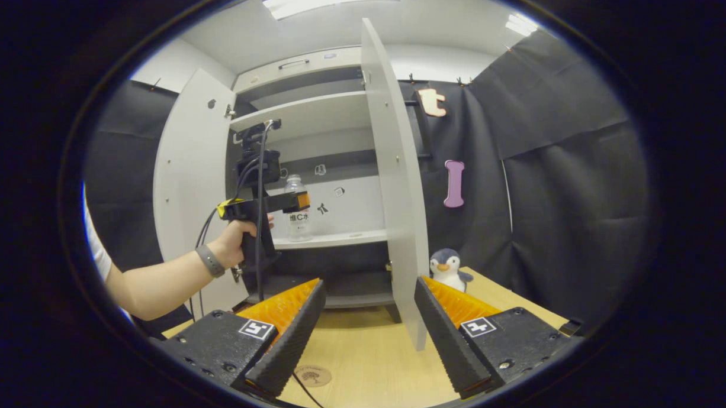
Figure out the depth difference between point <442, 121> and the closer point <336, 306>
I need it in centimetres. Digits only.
46.0
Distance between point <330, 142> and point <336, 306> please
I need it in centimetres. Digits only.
68.8
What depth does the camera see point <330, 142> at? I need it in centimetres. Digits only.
74.3
